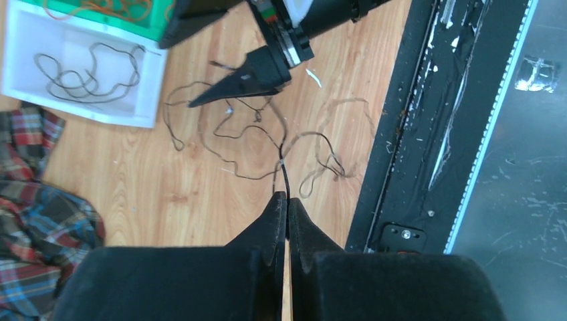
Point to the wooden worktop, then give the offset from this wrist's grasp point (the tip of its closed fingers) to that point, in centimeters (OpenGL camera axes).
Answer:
(134, 180), offset (-25.3, -1.0, -32.1)

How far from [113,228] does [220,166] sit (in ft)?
0.721

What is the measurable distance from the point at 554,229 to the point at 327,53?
447 millimetres

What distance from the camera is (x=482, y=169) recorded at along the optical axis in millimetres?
438

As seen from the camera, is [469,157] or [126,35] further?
[469,157]

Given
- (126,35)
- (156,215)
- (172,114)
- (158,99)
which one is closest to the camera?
(126,35)

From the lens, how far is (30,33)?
14.91 inches

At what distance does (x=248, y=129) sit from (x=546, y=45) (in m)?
0.444

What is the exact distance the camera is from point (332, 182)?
45.6cm

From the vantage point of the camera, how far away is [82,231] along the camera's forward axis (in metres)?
0.469

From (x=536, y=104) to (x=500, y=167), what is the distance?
102 millimetres

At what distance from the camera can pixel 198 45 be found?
42.8 cm

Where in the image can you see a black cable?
(281, 153)

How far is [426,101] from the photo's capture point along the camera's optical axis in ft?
1.404

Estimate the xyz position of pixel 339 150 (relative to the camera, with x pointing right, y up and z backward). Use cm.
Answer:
(7.8, 2.1, -44.7)

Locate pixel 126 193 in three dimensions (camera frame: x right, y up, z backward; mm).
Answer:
(-268, -50, -475)

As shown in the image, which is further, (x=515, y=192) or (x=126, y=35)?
(x=515, y=192)

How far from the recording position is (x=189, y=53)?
0.431 m

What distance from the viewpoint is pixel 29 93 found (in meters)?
0.381
